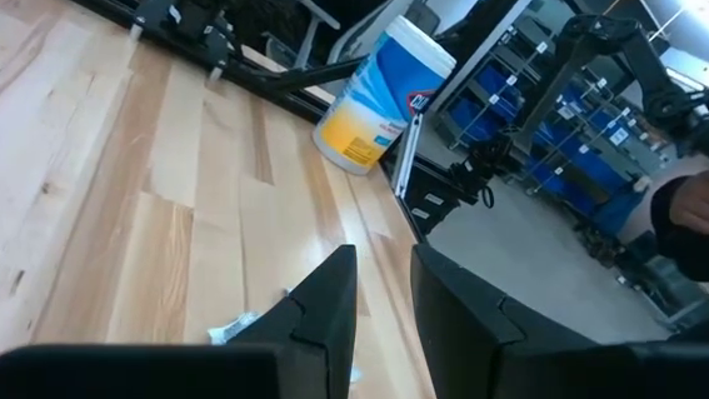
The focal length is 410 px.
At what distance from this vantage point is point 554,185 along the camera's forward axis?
514.8cm

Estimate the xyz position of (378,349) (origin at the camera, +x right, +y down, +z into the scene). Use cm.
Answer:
(2.1, 13.4, 36.2)

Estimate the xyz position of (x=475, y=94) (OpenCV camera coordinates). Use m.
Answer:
(1.440, -1.249, 4.811)

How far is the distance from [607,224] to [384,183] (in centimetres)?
527.0

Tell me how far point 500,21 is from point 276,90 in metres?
0.355

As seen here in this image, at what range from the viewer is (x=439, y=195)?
2.716ft

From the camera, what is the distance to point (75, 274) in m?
0.242

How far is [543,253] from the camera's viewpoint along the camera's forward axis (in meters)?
4.059

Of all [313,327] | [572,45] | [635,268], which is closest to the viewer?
[313,327]

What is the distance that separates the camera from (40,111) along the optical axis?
1.041 ft

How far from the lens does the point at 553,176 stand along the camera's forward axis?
5122 millimetres

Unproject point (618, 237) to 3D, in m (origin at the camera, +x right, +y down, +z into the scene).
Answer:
(3.186, 0.453, 4.898)

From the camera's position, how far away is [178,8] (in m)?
0.520

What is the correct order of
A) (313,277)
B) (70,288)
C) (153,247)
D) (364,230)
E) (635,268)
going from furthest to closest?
(635,268) → (364,230) → (153,247) → (70,288) → (313,277)

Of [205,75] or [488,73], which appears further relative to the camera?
[488,73]

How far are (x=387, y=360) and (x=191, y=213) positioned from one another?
0.696 ft

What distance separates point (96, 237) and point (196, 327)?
9.1 cm

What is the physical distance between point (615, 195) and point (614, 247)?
2.027 feet

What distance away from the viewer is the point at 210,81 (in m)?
0.541

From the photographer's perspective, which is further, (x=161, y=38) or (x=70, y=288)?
(x=161, y=38)

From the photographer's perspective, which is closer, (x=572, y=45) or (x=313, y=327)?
(x=313, y=327)

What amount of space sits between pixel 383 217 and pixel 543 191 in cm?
521.8

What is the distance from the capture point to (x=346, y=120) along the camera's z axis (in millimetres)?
569
